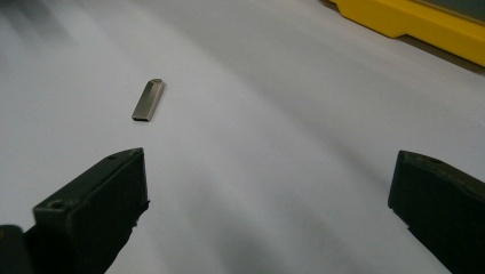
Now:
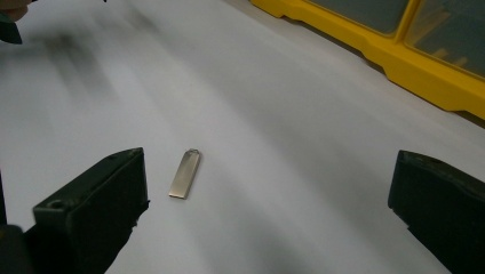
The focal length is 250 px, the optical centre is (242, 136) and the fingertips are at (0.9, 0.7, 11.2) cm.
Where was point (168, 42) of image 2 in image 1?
out of view
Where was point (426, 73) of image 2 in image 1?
[372, 1]
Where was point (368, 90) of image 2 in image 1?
[324, 25]
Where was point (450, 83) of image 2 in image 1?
[392, 8]
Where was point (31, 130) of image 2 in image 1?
out of view
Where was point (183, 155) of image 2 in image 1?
[146, 84]
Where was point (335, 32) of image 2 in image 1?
out of view
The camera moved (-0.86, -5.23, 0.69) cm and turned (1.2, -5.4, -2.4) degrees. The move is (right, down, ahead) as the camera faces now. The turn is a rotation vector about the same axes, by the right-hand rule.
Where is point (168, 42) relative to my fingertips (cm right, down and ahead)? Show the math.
Match in image 1: out of view, so can't triangulate
Depth ~ 28.9 cm
Right of the camera = (x - centre x) * depth / focal length = (168 - 242) * 28.9 / 250 = -8.6 cm
Down from the camera = (y - centre y) * depth / focal length = (42 - 136) * 28.9 / 250 = -10.9 cm
From the fingertips = (right, down, depth) - fingertips = (-8.6, -10.9, 28.9) - (0.9, 0.7, 11.2) = (-9.5, -11.6, 17.7) cm
Is that point where the fingertips would close? no
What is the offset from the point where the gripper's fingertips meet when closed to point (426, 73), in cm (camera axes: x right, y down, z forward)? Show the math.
Match in image 1: (372, 1)
Lens distortion: small
Corrected for the turn = (372, 1) rotated by (-1.2, 5.4, 2.4) degrees = (408, 7)
Disparity in y = 7 - 73 = -66 px
Pixels from centre = 7 - 136 = -129 px
Depth = (focal length * move down - pixels from centre * move ahead) / disparity = (250 * (-5.23) - (-129) * 0.69) / (-66) = (-1307.5 - (-89.01)) / (-66) = -1218.49 / (-66) = 18.5 cm
Right of the camera ~ 13.8 cm
Down from the camera ~ -4.8 cm
From the fingertips = (right, down, depth) - fingertips = (13.8, -4.8, 18.5) - (0.9, 0.7, 11.2) = (12.9, -5.5, 7.3) cm
Is that point where the fingertips would close? no
